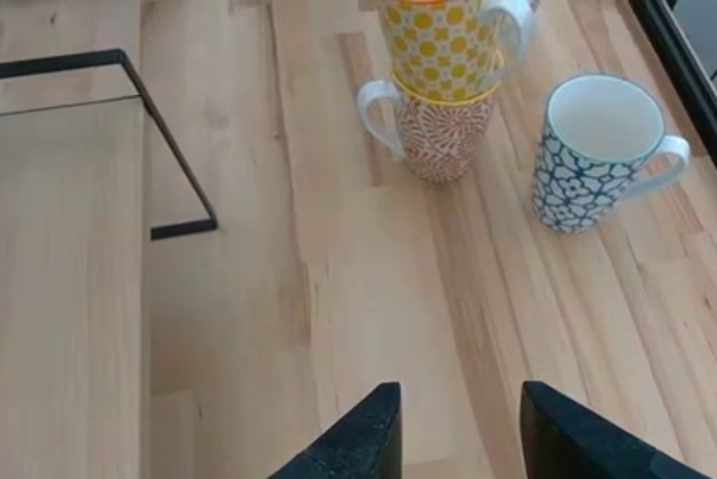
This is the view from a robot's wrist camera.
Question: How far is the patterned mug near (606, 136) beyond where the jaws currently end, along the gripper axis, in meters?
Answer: Around 0.337 meters to go.

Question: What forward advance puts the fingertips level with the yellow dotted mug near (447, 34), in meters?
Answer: Around 0.294 meters forward.

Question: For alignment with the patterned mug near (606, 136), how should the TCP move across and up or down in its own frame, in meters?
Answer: Aligning the claw with the patterned mug near (606, 136) in the end effector's frame takes 0.131 meters right and 0.033 meters up.

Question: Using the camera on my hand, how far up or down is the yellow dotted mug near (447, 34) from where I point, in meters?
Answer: The yellow dotted mug near (447, 34) is 0.097 meters up.

